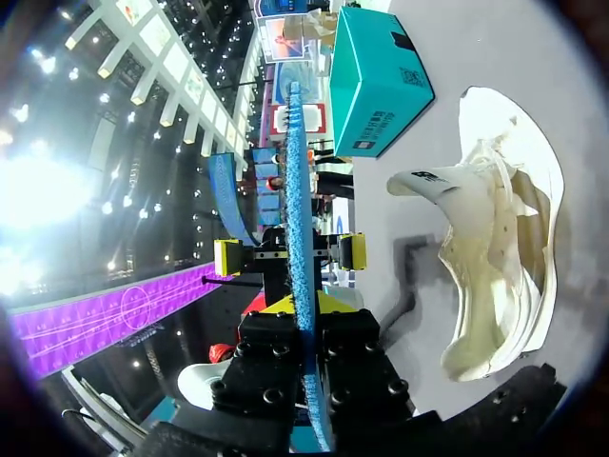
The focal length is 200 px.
Input: Say whether the spot at pixel x=188, y=274 is located less than 10 m from the camera that shot this. Yes or no?
Output: Yes
Input: What is the depth separation between the spot at pixel x=368, y=56 and the spot at pixel x=190, y=224, the farther of the two?
Output: Approx. 6.13 m
Input: Tell me if the spot at pixel x=251, y=212 is nearer to the camera than 3 m. Yes or no?
Output: No
Input: quick q: the spot at pixel x=214, y=128 under 10 m from the cam? Yes or no?
Output: Yes
Input: How far does the spot at pixel x=398, y=286 lie from the point of view of this shot?
Output: Approx. 0.46 m
Input: Tell me how far into the scene the spot at pixel x=392, y=68 sits, measured from the camera.
Output: Approx. 0.25 m
Input: How far is the spot at pixel x=392, y=68 away from the spot at pixel x=251, y=212?
Output: Approx. 7.71 m
